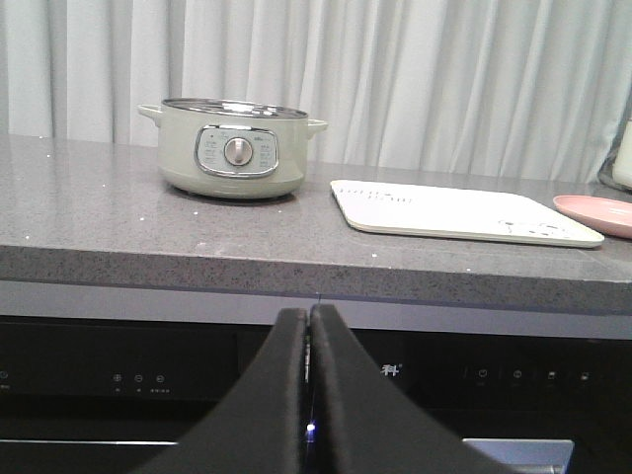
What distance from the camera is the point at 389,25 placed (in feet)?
3.605

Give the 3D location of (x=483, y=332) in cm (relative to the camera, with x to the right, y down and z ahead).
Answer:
(22.3, 14.5, 61.0)

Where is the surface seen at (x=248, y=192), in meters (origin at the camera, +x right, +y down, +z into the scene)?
(-0.082, -0.035, 0.724)

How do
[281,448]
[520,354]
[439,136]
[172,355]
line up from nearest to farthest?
[281,448] < [172,355] < [520,354] < [439,136]

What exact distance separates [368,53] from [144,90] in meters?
0.505

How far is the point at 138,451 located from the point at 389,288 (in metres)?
0.356

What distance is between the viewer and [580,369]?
640mm

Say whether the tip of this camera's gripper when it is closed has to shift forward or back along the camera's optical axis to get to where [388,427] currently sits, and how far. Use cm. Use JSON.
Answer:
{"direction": "back", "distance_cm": 5.2}

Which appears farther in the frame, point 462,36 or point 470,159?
point 470,159

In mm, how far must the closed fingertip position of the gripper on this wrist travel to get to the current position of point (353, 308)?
472

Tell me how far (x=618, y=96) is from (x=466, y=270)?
0.898 meters

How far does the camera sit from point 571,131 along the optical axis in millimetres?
1191

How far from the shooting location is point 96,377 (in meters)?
0.580

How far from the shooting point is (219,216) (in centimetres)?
67.6

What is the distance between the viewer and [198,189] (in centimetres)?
72.5

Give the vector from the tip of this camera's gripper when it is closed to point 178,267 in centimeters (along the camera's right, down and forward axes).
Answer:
(-13.9, 2.7, 41.9)

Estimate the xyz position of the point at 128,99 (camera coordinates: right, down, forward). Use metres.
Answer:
(-0.395, -0.264, 1.111)

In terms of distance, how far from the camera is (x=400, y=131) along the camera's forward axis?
3.801 ft

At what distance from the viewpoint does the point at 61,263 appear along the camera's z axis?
52.9cm

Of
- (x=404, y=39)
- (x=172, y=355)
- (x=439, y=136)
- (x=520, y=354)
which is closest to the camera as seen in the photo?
(x=172, y=355)

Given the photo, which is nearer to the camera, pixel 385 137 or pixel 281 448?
pixel 281 448

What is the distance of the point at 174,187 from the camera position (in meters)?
0.792

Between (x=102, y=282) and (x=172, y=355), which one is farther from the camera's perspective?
(x=172, y=355)

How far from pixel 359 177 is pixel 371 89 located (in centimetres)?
23.8

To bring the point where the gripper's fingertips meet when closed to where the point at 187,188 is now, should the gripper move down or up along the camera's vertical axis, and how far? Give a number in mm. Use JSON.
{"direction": "up", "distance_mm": 72}

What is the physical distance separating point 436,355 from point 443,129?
2.314 ft
